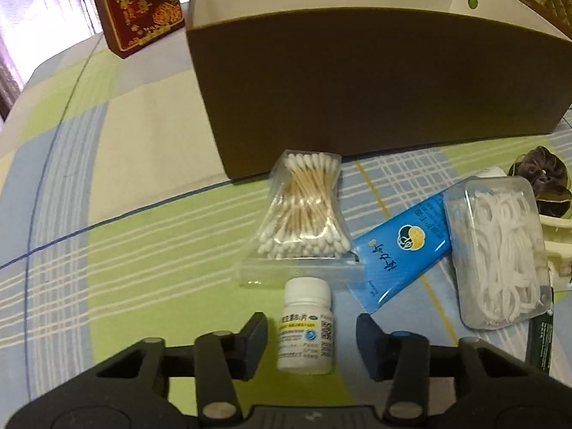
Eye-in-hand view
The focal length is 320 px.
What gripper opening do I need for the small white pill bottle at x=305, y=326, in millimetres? 27 mm, roughly.
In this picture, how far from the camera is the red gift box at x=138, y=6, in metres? Roughly 0.270 m.
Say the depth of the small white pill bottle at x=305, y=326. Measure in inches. Close to 5.8 in.
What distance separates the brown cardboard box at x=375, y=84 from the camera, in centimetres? About 17.3 cm.
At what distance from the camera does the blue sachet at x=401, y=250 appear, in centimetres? 18.9 cm.
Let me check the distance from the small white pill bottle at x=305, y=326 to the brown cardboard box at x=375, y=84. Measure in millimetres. It's about 143 mm.
